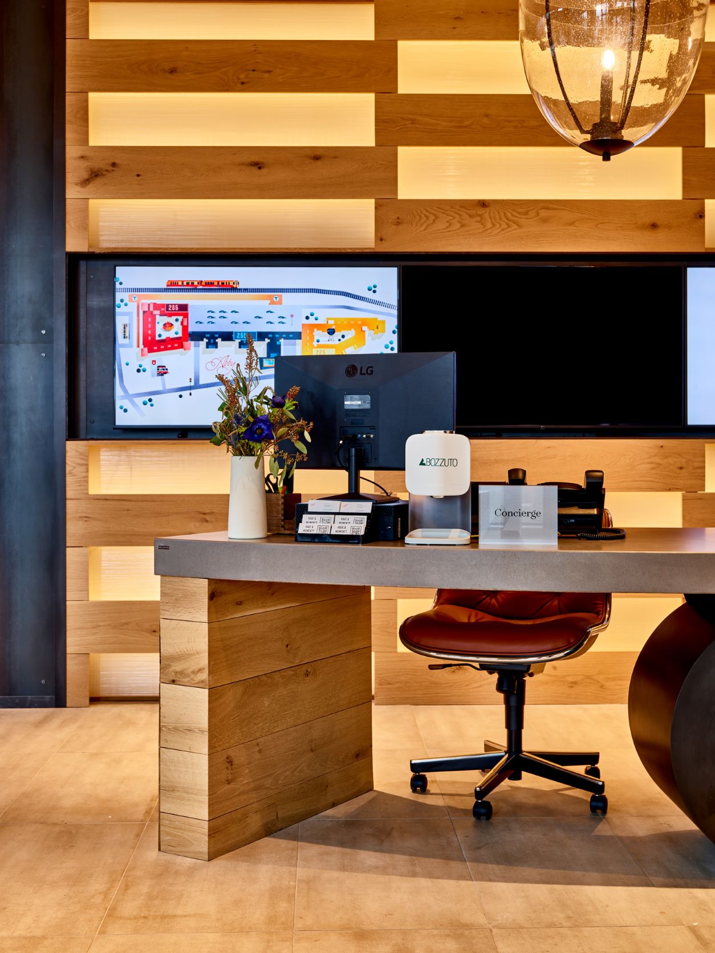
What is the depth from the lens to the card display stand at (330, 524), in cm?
237.7
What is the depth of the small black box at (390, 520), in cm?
242.4
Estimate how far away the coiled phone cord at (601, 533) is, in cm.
245.7
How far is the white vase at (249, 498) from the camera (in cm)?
248.8
